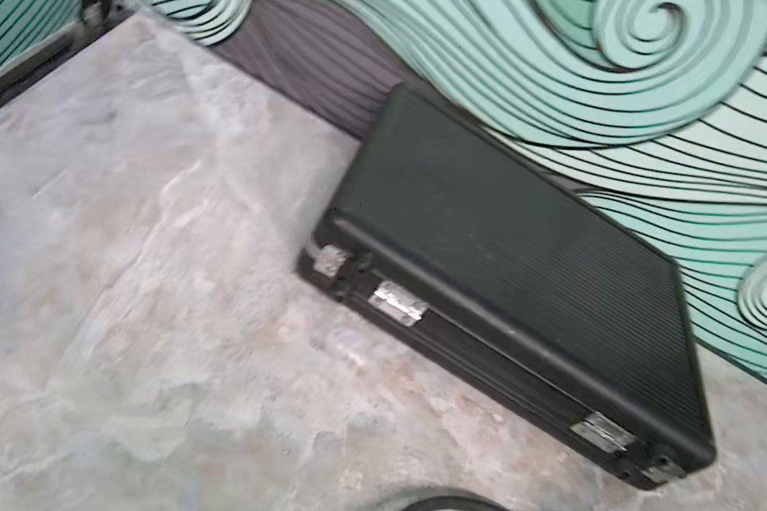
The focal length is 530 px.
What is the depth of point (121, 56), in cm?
42.8
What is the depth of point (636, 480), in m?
0.371
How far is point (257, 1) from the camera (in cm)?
47.9
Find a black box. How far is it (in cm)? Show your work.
Location: (474, 257)
Opposite edges: (346, 175), (705, 403)
Apparent size = √((705 - 346)² + (403 - 175)²) = 425 px
Physical size ≈ 28.8 cm
Distance from the camera = focal length · physical size / apparent size = 530 · 28.8 / 425 = 35.9 cm
